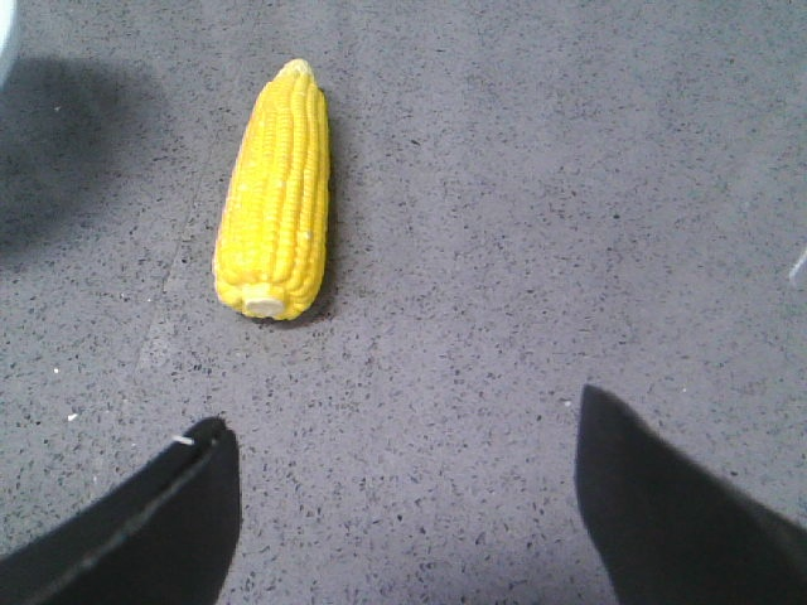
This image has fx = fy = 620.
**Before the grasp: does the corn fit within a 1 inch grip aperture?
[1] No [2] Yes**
[1]

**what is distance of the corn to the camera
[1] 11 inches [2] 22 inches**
[1]

